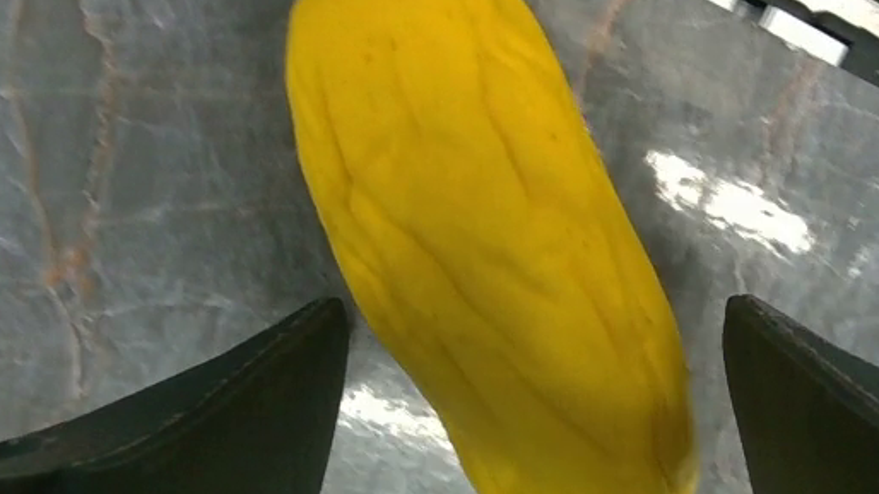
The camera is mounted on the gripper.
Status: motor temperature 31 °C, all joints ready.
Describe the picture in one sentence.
A long, wrinkled yellow object lies on a shiny grey surface with rusty-brown veins, between two dark gripper fingers.
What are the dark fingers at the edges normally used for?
They are normally used for gripping and picking up objects.
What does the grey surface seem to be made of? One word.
Stone
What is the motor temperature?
The motor temperature is 31 °C.
Are my finger tips less than 33 mm off from the spot at (x=479, y=226)? (Y/N)
N
